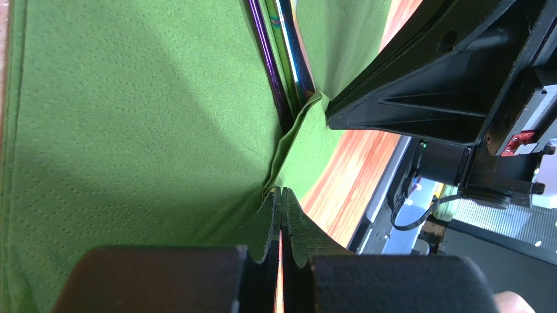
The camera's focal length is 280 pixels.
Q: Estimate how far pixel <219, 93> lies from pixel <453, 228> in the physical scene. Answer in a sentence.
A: The 3D distance between pixel <453, 228> and pixel <219, 93> comes to 456.0 cm.
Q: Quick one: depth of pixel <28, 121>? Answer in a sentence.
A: Along the camera's viewing axis, pixel <28, 121> is 6.3 cm out.
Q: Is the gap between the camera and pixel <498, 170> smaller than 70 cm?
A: Yes.
